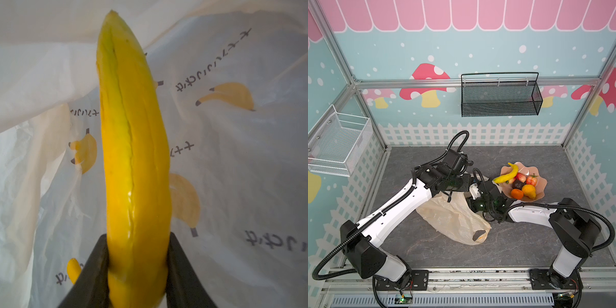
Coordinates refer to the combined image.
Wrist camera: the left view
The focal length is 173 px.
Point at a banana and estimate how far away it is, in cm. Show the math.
Location: (133, 146)
Edges: (104, 160), (169, 157)
Apparent span = sqrt((169 - 104)^2 + (160 - 157)^2) = 65 px
Physical span ≈ 3.0 cm
Distance from the camera = focal length * physical span / apparent span = 173 * 3.0 / 65 = 8.0 cm
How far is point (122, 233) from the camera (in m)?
0.074
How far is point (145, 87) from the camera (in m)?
0.079
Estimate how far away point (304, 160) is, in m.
0.140
